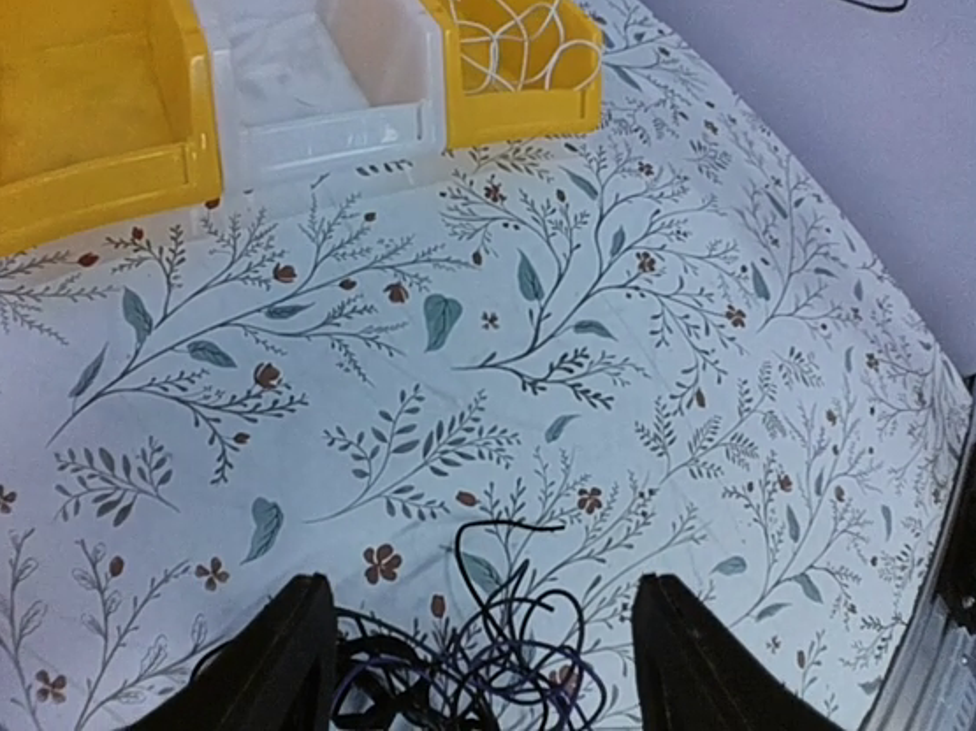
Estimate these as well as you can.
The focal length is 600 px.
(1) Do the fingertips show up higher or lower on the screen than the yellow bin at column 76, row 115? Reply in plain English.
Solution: In the photo, the fingertips appear lower than the yellow bin at column 76, row 115.
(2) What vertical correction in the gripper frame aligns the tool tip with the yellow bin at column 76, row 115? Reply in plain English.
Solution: Move 6.5 centimetres up.
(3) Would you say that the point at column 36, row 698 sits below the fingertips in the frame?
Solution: Yes.
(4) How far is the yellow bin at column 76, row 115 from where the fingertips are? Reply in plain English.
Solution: Something like 32.3 centimetres.
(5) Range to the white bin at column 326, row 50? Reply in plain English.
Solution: Close to 36.1 centimetres.
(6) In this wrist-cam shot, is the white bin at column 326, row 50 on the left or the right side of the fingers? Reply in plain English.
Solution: I'd say left.
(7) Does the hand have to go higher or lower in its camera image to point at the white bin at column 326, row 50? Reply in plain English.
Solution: Go up.
